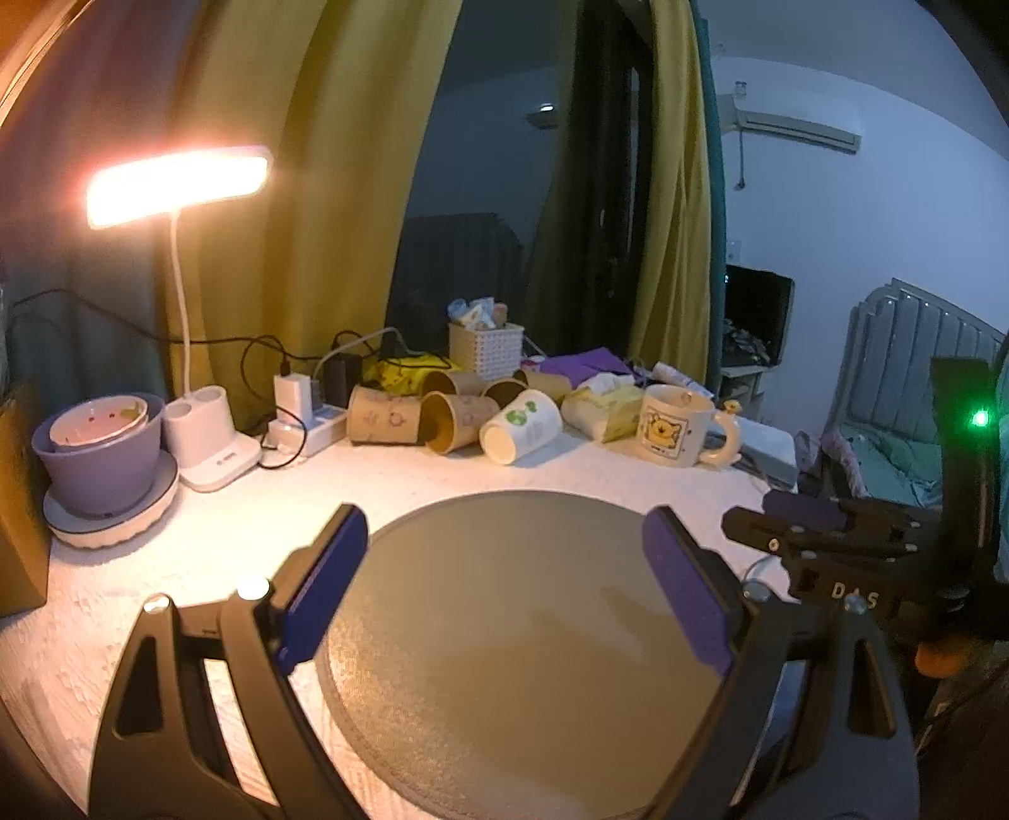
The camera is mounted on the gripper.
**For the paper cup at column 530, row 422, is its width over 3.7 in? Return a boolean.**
false

